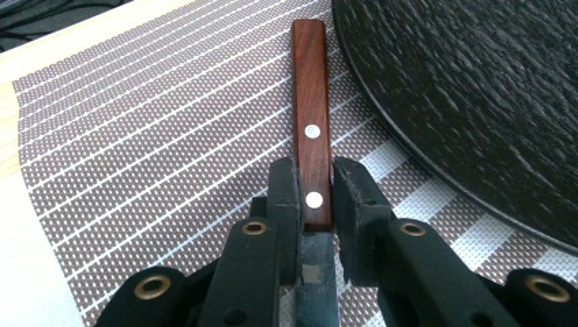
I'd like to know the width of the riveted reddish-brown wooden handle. I'd put it at 1.1cm.
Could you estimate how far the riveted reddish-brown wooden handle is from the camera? It's about 12.6cm away.
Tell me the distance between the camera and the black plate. It's roughly 12.9cm from the lens.
